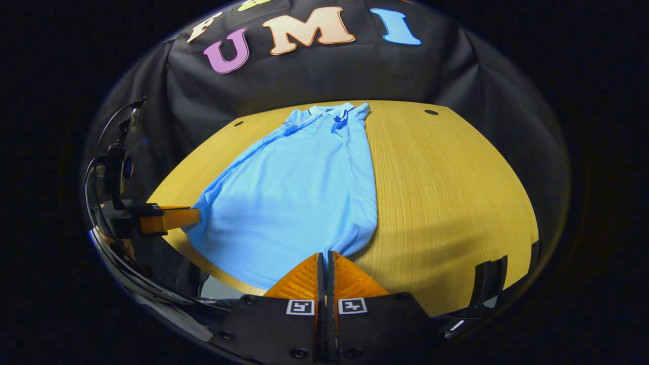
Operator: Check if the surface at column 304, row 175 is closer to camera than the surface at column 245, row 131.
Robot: Yes.
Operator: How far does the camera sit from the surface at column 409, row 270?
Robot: Around 5.6 inches.
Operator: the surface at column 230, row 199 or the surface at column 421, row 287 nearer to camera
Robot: The surface at column 421, row 287.
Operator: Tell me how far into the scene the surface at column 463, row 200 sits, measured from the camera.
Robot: Around 7.3 inches.
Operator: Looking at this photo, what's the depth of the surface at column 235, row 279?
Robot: Around 6.4 inches.
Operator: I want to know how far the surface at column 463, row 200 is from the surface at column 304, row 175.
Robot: Around 11.0 inches.
